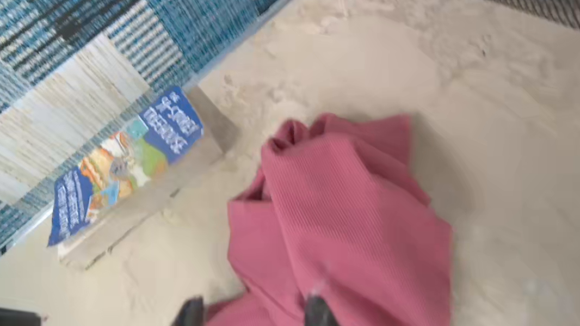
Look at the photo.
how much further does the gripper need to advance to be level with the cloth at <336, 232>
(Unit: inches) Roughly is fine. 4in.
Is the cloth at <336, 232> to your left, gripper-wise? No.
